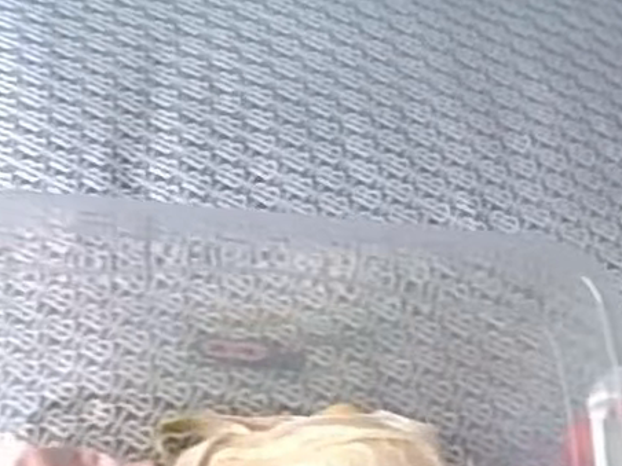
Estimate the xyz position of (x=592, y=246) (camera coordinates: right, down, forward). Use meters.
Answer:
(0.198, 0.011, 0.716)

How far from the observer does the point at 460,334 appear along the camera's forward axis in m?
0.660

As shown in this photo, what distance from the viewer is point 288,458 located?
0.518 metres

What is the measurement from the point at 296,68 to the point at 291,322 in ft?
0.740

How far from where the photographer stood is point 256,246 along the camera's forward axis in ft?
2.240

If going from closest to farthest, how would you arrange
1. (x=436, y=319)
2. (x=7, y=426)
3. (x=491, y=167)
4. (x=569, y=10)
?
(x=7, y=426) < (x=436, y=319) < (x=491, y=167) < (x=569, y=10)

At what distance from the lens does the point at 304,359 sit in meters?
0.633

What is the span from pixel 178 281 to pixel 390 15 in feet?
0.993

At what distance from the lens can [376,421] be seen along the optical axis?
1.764 feet

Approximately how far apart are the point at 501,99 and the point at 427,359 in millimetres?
242

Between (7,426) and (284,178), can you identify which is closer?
(7,426)

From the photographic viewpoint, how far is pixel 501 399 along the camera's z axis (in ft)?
2.074

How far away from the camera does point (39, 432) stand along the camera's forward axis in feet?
1.938

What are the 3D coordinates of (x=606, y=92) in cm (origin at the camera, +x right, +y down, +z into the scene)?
(23.0, -10.8, 80.5)

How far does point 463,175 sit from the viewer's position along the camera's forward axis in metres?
0.737

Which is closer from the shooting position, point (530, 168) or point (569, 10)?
point (530, 168)

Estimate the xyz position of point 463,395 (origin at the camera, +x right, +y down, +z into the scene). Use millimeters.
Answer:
(97, 105, 634)

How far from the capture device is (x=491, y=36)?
824 millimetres

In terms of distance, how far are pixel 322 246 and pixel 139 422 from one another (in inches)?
7.13

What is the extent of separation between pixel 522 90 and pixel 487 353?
24.3 centimetres

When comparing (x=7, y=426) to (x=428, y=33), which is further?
(x=428, y=33)

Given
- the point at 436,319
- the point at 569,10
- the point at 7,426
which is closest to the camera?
the point at 7,426

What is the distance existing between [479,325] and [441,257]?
0.190ft
